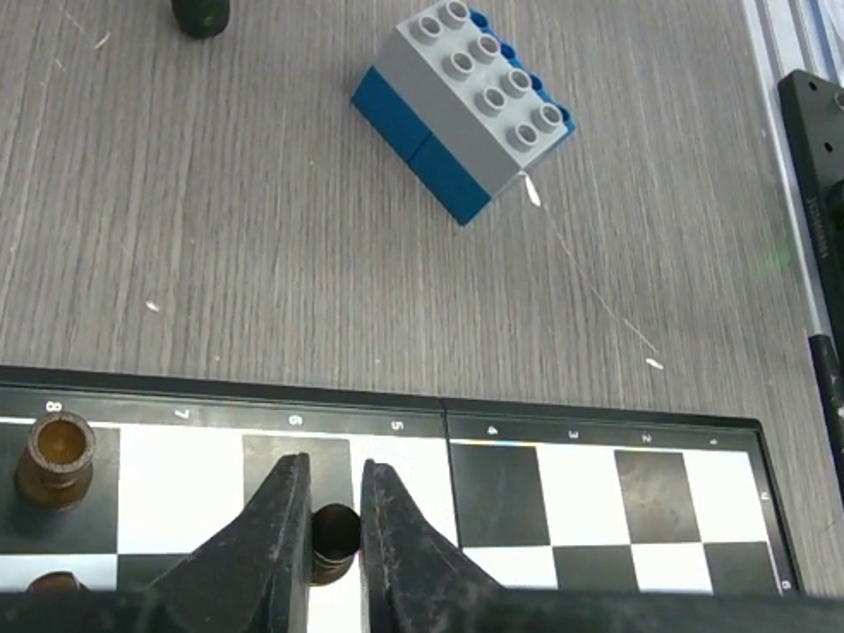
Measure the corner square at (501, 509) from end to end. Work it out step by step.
Actual size: about 3.1 cm
Edges: (494, 444), (505, 546)
Size in the image = sqrt((505 - 494)^2 + (546 - 444)^2) = 103 px
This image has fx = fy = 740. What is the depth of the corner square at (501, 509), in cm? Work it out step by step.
Distance = focal length * actual size / size in the image = 740 * 3.1 / 103 = 22.3 cm
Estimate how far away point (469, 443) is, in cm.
22.8
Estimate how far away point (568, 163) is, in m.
0.31
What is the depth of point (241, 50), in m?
0.27
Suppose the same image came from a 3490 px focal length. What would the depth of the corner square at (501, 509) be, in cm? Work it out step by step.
Distance = focal length * actual size / size in the image = 3490 * 3.1 / 103 = 105.0 cm
